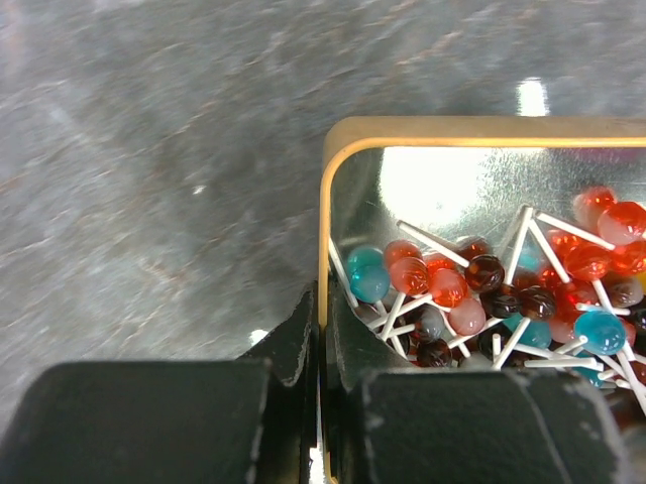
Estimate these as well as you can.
[request] Give an estimate of the distance between the surface at (218, 282) and the surface at (557, 321).
Options: 7.0 cm | 14.3 cm
[reply] 14.3 cm
[request] depth of the surface at (205, 166)
Options: 16.1 cm | 8.4 cm
[reply] 16.1 cm
[request] Give me the depth of the surface at (238, 29).
Options: 7.9 cm | 4.1 cm | 15.1 cm | 28.8 cm
[reply] 15.1 cm
[request] Compute the depth of the surface at (122, 153) in camera coordinates.
Options: 15.4 cm | 38.0 cm | 24.2 cm
[reply] 15.4 cm
